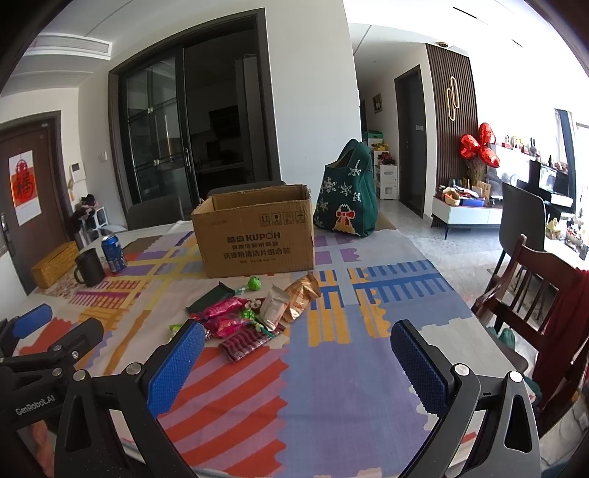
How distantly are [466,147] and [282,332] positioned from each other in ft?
9.126

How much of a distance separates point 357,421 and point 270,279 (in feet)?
1.028

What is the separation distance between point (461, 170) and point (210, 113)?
148.56 inches

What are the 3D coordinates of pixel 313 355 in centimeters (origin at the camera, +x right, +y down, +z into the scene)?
(2.0, 13.4, 27.6)

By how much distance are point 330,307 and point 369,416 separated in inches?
7.63

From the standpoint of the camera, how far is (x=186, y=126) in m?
1.457

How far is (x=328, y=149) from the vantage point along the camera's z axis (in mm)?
1462

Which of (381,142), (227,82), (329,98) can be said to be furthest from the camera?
(381,142)

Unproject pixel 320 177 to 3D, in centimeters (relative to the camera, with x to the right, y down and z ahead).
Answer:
(15.9, -54.4, 156.1)

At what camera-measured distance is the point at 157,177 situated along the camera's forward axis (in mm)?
1671

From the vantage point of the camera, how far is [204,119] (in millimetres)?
3081

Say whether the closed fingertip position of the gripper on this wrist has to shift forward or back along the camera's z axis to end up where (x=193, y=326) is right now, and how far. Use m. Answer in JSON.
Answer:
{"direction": "back", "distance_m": 0.035}

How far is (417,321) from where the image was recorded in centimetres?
30.2

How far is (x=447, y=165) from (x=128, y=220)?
3.006 meters

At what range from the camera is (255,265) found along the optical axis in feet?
1.479

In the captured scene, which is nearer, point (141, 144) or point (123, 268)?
point (123, 268)

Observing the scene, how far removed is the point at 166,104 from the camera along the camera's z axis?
1.360 meters

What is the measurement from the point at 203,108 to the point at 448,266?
13.231ft

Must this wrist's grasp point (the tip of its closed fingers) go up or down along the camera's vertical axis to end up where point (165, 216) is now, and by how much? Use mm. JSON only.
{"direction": "up", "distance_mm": 224}

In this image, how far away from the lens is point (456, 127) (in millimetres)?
1824

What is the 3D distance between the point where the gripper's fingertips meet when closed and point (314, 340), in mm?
192

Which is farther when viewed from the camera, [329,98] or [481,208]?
[481,208]

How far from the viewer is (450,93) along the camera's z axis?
1612 millimetres

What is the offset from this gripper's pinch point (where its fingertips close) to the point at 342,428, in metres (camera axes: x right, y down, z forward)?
(0.045, 0.145, 0.051)

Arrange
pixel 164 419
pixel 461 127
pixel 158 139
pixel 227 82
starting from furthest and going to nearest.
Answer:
pixel 227 82, pixel 461 127, pixel 158 139, pixel 164 419

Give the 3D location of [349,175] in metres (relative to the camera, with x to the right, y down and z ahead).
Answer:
(0.130, -0.197, 0.541)

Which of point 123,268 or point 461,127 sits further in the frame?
point 461,127
